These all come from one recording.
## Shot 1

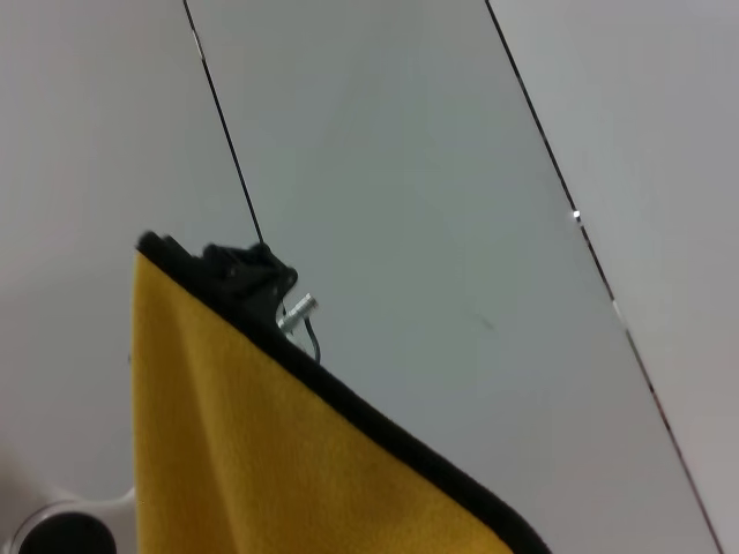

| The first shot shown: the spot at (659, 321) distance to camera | 79.8 centimeters. |
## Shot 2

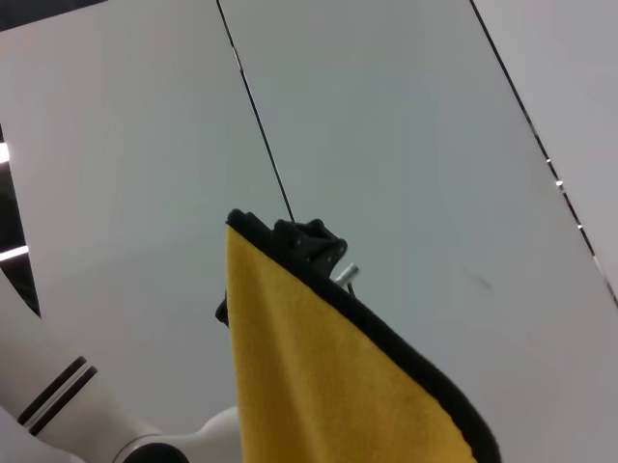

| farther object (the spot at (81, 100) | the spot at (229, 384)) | The spot at (81, 100). |
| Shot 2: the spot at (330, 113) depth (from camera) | 90.8 centimeters. |
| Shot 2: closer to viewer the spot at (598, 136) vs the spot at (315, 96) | The spot at (598, 136). |
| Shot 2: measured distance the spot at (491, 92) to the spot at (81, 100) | 64.3 centimeters. |
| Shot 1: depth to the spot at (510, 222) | 87.0 centimeters. |
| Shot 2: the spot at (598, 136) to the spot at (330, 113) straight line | 37.7 centimeters. |
